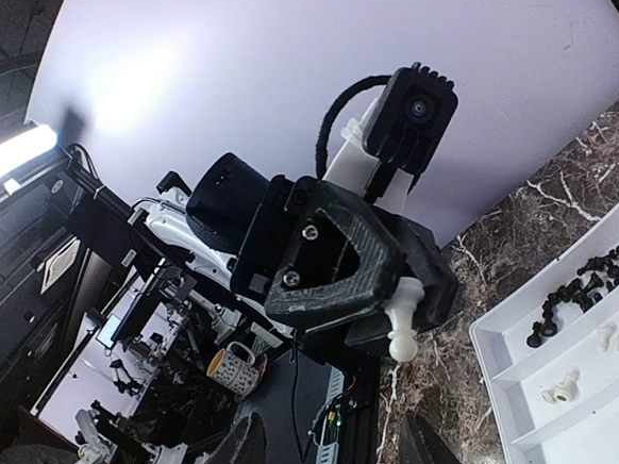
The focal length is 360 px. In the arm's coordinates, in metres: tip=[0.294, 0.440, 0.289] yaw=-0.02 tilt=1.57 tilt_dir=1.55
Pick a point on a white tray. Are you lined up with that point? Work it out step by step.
White tray: pixel (603, 447)
Going straight down, the gripper lands: below the image
Error right in the image ≈ 0.042 m
Error up in the image ≈ 0.061 m
Image right, in the arm's axes = (cos(yaw), sin(yaw)) = (cos(-0.02), sin(-0.02)) = (1.000, -0.020)
Image up, in the arm's axes = (-sin(yaw), cos(yaw)) = (0.020, 1.000)
Move = error right * image right + error up * image up = 0.042 * (1.000, -0.020) + 0.061 * (0.020, 1.000) = (0.043, 0.060) m
Target = tip + move = (0.294, 0.440) + (0.043, 0.060) = (0.337, 0.500) m
Distance to move = sqrt(0.043^2 + 0.060^2) = 0.074 m
Lined up (within 0.02 m)? 0.074 >= 0.02, so no
